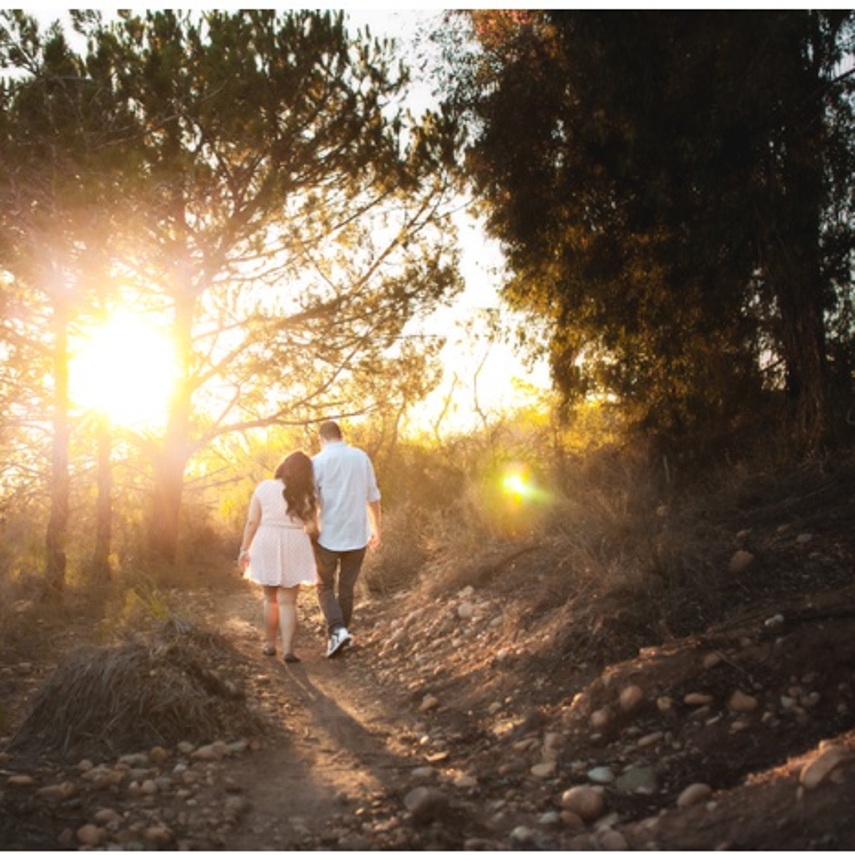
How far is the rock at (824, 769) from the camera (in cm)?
378.1
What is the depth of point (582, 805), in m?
4.34
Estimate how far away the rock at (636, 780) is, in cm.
452.1
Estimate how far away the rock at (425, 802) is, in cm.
446.1
